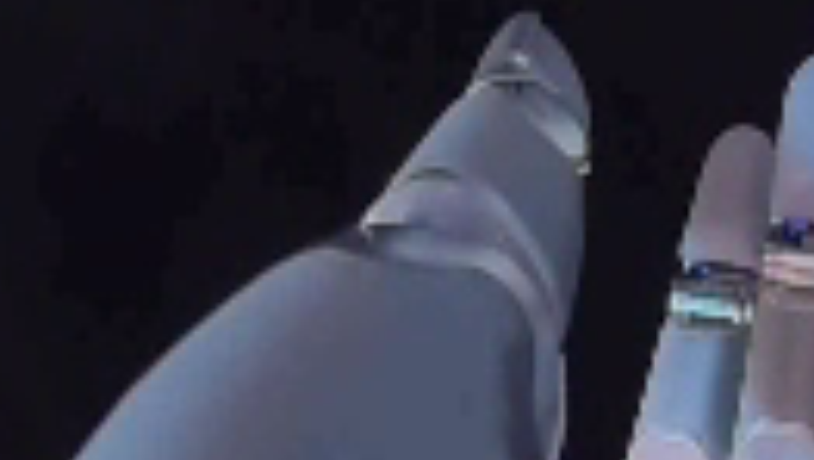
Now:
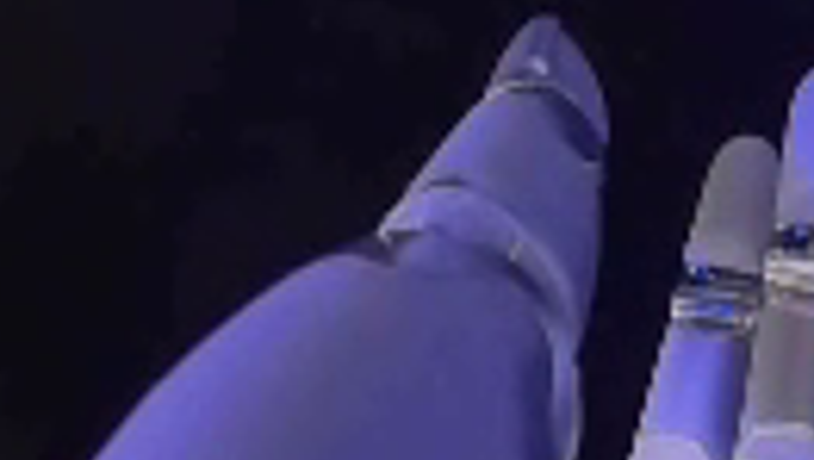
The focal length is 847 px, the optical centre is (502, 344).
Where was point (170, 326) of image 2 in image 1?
[232, 250]
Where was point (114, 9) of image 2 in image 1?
out of view
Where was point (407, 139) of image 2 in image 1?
[462, 63]
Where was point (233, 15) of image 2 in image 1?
out of view
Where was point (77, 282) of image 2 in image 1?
[138, 211]
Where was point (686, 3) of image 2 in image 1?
out of view
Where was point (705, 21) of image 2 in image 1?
out of view
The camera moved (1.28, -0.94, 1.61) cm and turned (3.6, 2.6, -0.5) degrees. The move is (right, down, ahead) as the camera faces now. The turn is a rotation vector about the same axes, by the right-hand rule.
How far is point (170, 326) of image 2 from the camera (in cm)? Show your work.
In image 1: (232, 250)
Lens distortion: too large to triangulate
Depth: about 62.1 cm
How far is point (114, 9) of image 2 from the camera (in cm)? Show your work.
In image 1: out of view, so can't triangulate
Depth: about 68.9 cm
